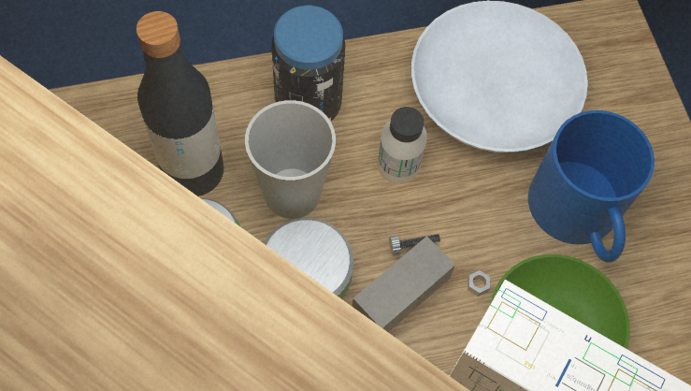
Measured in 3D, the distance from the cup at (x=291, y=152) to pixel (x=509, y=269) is 23.3 cm.
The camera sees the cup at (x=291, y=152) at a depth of 85.5 cm.
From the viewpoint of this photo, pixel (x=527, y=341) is 51.8 cm away.
